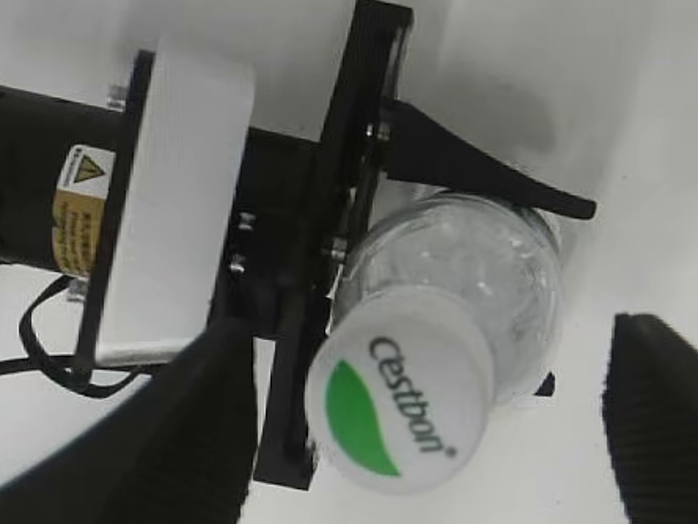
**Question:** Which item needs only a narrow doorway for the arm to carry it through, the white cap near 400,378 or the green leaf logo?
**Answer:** the green leaf logo

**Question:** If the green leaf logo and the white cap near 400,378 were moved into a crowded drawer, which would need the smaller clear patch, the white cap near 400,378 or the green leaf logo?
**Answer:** the green leaf logo

